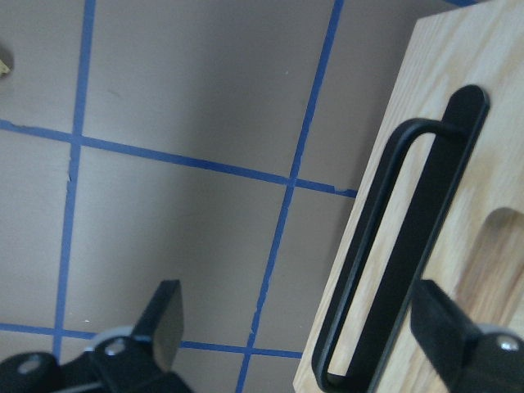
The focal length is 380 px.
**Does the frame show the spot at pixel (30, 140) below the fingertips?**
no

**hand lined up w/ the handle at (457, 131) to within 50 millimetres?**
no

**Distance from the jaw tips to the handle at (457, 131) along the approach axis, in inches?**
around 3.2 inches

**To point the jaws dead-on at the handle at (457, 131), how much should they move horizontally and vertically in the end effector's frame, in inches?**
right by 3.8 inches, then up by 2.4 inches

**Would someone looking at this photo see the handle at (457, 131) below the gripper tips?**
no

